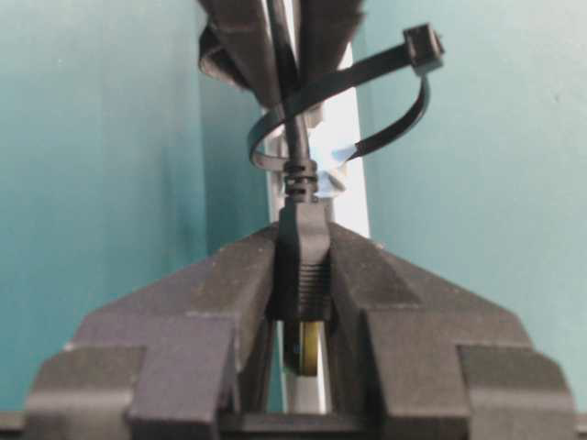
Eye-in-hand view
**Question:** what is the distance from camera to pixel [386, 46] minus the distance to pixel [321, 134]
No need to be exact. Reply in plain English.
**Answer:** The depth gap between pixel [321, 134] and the farther pixel [386, 46] is 40 mm.

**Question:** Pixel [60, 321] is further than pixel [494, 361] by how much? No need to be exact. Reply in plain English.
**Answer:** Pixel [60, 321] sits deeper in the scene than pixel [494, 361], by 125 mm.

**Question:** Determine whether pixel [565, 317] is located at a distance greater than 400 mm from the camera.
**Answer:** No

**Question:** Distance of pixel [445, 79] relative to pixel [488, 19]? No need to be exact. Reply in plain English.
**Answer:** The real-world distance between pixel [488, 19] and pixel [445, 79] is approximately 29 mm.

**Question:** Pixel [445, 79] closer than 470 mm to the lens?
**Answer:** Yes

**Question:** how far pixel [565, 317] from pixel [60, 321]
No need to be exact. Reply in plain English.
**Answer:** In the real scene, pixel [565, 317] and pixel [60, 321] are separated by 171 mm, point to point.

